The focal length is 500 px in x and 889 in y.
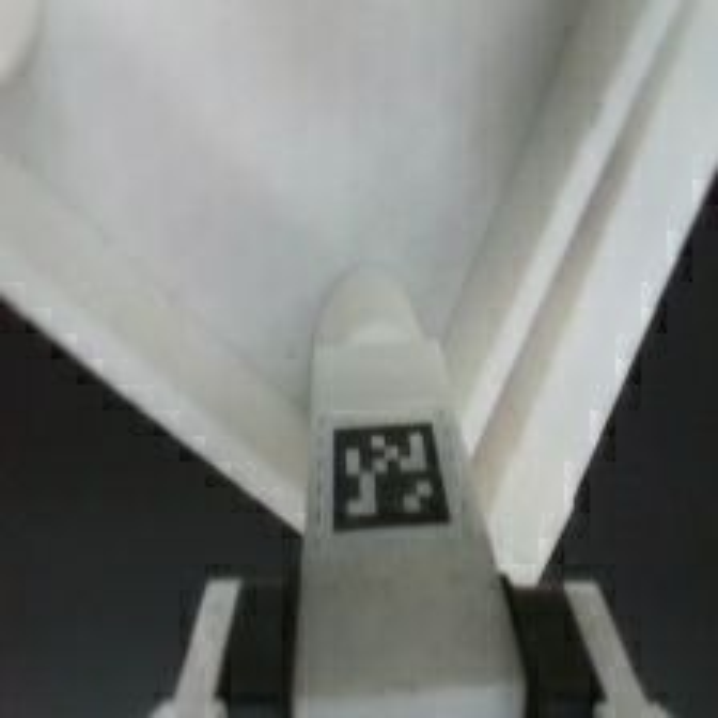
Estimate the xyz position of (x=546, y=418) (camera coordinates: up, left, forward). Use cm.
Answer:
(-1.0, -4.9, 13.6)

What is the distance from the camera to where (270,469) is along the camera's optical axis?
133mm

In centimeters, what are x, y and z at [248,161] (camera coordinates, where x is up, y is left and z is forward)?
(3.0, 3.2, 13.9)

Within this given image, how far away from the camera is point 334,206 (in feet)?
0.474

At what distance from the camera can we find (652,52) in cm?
12.1

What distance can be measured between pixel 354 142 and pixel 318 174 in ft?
0.036

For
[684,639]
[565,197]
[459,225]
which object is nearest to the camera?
[565,197]

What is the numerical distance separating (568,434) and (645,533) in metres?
0.074

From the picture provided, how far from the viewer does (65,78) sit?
129mm

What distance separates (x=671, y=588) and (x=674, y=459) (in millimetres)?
33

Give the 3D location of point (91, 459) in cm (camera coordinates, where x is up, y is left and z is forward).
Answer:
(-1.8, 8.3, 15.5)

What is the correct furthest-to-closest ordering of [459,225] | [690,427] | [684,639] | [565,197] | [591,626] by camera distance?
[684,639] > [690,427] > [459,225] > [565,197] > [591,626]

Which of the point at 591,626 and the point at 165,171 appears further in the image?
the point at 165,171

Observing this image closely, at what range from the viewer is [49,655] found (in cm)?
16.9

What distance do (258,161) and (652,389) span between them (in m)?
0.136

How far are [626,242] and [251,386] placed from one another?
4.03 inches

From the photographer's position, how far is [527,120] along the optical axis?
144mm

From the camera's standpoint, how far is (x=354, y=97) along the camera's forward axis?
0.453ft

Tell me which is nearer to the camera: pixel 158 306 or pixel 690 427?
pixel 158 306

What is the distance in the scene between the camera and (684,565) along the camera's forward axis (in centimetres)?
19.3

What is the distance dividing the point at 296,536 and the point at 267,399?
0.034 m

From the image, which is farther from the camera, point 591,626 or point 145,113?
point 145,113

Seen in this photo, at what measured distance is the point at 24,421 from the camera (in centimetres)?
14.9
